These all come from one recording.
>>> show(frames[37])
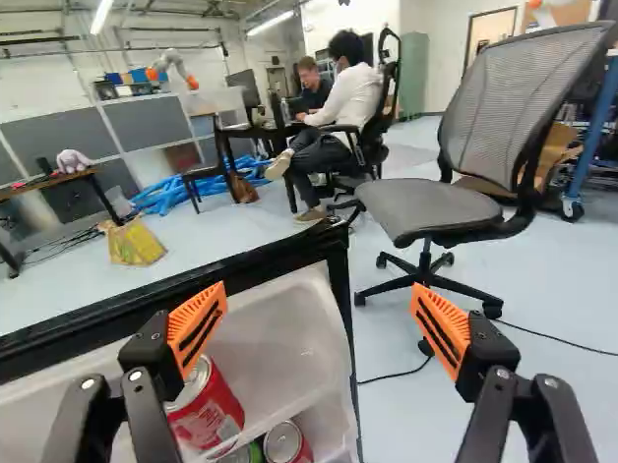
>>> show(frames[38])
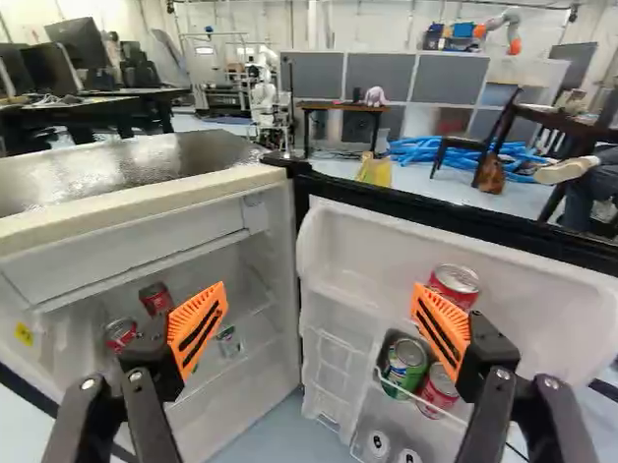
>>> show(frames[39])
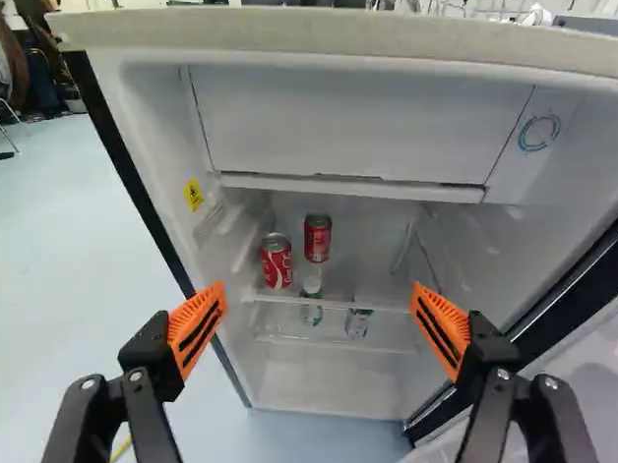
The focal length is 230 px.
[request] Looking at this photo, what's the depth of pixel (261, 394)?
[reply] Its depth is about 0.64 metres.
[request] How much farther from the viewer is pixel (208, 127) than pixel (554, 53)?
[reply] Pixel (208, 127) sits 0.13 metres further back.
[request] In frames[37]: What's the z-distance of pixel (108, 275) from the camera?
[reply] 1.82 metres from the camera.
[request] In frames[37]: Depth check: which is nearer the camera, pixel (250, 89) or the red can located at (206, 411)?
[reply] The red can located at (206, 411).
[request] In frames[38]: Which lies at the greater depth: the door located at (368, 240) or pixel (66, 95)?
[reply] Pixel (66, 95) lies farther out.
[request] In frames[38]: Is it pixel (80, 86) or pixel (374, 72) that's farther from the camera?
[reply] Pixel (374, 72) is further.
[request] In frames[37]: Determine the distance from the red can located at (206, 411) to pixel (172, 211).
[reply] It's about 3.09 metres.
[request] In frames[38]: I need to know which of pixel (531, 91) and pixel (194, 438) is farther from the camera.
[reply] My answer is pixel (531, 91).
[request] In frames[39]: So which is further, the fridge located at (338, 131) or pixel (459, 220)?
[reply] That's pixel (459, 220).
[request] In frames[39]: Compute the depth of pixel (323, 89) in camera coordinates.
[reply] Estimated at 0.23 metres.
